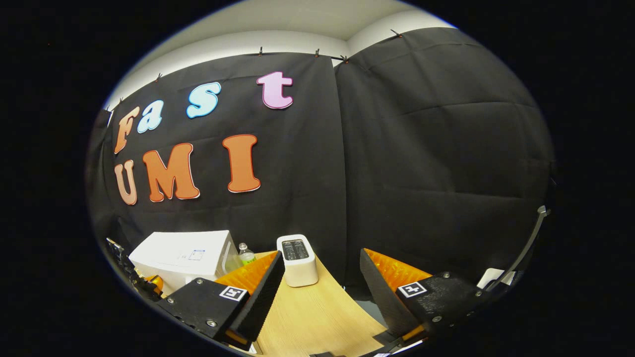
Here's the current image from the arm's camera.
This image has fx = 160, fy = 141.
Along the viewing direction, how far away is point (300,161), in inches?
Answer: 31.1 inches.
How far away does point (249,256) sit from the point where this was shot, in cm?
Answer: 47.3 centimeters, roughly.
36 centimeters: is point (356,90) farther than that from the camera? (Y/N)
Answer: Y
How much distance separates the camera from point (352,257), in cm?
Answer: Maybe 92.2 centimeters.
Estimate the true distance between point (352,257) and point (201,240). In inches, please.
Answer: approx 34.6 inches
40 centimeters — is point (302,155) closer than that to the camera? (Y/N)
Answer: N
